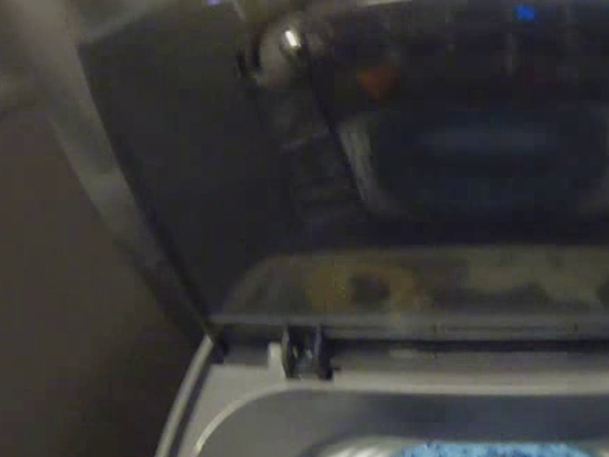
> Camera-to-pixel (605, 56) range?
11.8 cm
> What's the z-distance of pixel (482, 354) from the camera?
21.4 cm
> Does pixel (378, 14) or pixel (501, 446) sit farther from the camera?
Pixel (501, 446)
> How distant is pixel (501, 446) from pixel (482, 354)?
7.3 cm
